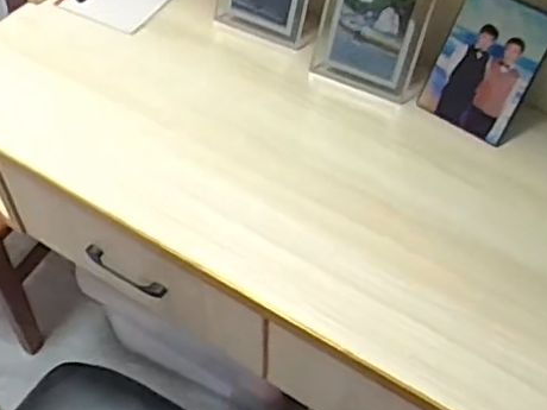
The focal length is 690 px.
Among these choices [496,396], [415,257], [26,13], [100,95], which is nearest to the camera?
[496,396]

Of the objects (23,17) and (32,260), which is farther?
(32,260)

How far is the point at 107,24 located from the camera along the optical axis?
1.082m

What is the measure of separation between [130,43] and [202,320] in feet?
1.468

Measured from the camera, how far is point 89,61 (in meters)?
1.041

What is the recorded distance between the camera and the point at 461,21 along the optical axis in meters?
0.926

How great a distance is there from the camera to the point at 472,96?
0.926 meters

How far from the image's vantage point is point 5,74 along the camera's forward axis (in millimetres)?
995

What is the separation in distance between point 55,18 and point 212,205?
17.56 inches

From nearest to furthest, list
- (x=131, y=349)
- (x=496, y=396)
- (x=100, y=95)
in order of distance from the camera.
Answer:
(x=496, y=396) < (x=100, y=95) < (x=131, y=349)

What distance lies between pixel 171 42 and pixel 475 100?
0.464 m

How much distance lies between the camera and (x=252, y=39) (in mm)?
1052

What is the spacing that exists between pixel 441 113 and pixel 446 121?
0.051ft

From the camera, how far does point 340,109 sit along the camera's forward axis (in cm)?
96.8

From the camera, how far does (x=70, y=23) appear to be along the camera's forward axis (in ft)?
3.535

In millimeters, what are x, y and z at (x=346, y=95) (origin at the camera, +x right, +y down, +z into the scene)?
(104, -155, 978)

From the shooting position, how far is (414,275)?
78.3 cm

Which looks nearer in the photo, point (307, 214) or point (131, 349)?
point (307, 214)

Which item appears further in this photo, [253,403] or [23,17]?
[253,403]

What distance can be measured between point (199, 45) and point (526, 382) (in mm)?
676

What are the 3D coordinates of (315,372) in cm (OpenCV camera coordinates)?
(5.0, 20.0, 81.9)

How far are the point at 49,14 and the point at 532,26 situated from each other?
71.1cm

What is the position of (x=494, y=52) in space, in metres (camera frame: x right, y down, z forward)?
(0.289, -0.200, 0.901)
